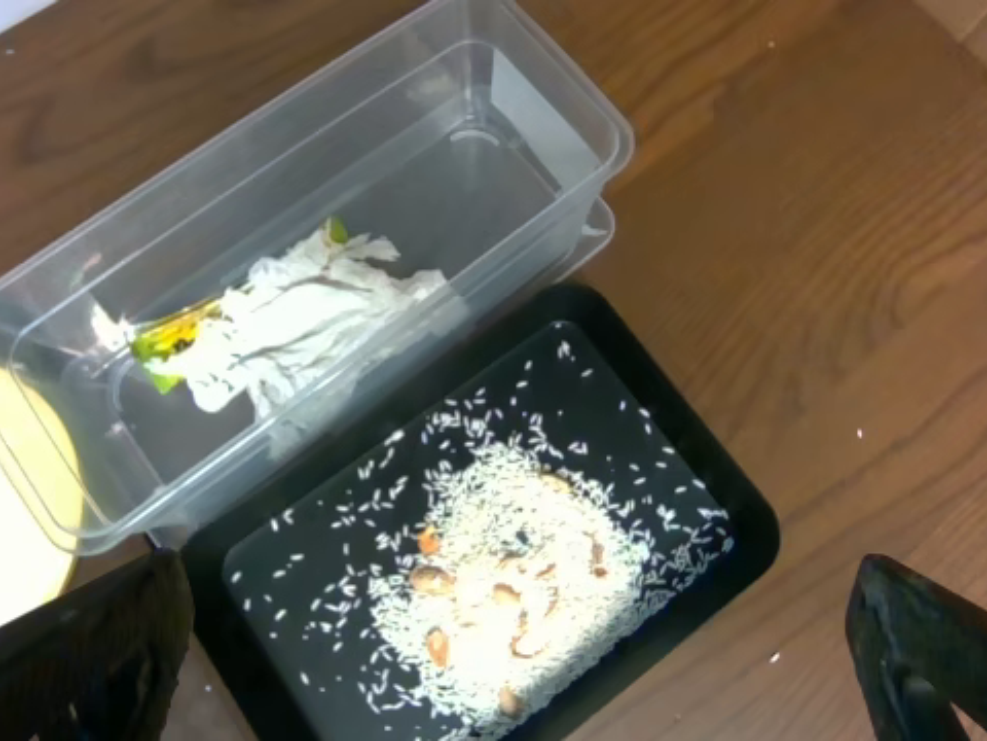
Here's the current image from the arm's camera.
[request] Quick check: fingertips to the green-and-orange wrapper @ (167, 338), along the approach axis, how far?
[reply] Roughly 27.0 centimetres ahead of the tips.
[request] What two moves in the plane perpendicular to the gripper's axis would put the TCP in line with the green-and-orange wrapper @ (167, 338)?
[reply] The gripper should go 19.2 centimetres to the left and 6.7 centimetres down.
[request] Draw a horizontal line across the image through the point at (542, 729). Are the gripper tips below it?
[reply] No.
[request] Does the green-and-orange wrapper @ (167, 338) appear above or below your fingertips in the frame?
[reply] In the frame, the green-and-orange wrapper @ (167, 338) is above the fingertips.
